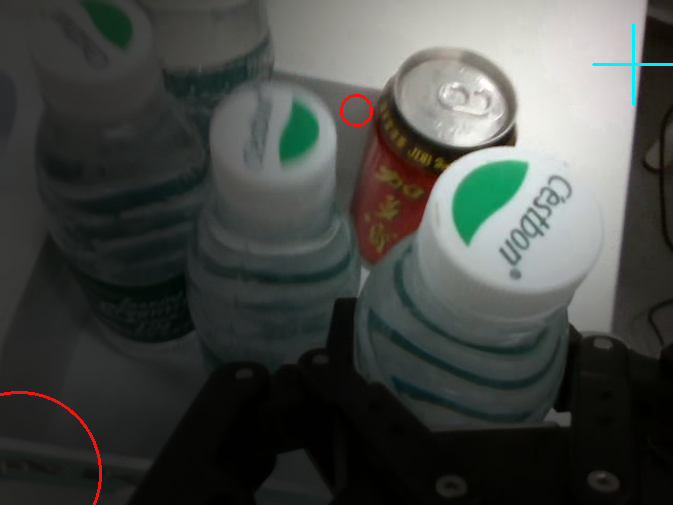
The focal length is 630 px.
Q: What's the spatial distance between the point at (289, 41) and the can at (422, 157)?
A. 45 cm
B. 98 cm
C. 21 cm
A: C
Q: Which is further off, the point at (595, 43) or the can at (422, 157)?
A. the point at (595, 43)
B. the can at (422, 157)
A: A
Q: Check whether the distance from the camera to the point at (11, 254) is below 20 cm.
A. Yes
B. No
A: B
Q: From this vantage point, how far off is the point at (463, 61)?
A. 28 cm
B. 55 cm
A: A
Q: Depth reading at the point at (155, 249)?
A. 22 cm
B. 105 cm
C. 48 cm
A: A
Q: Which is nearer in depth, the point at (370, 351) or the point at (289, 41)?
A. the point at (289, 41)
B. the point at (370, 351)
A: B
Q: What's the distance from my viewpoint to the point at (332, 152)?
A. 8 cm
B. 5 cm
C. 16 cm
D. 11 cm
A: C
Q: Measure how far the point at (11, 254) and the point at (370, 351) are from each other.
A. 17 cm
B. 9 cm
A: A
